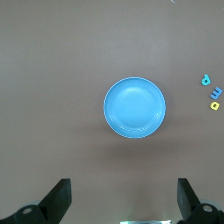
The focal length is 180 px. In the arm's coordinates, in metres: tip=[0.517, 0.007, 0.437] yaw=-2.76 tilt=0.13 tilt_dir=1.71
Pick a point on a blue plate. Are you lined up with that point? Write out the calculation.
Blue plate: pixel (134, 108)
Going straight down, the gripper lands at: (137, 104)
Offset right in the picture ≈ -0.008 m
Offset up in the picture ≈ -0.013 m
Picture right, in the arm's axes = (cos(yaw), sin(yaw)) = (cos(-2.76), sin(-2.76)) = (-0.928, -0.372)
Picture up, in the arm's axes = (-sin(yaw), cos(yaw)) = (0.372, -0.928)
Move = offset right × picture right + offset up × picture up = -0.008 × (-0.928, -0.372) + (-0.013) × (0.372, -0.928) = (0.003, 0.015) m
New position = tip + move = (0.517, 0.007) + (0.003, 0.015) = (0.520, 0.022) m
Length of the move = √(0.003² + 0.015²) = 0.015 m
Lined up (within 0.02 m)? 0.015 < 0.02, so yes
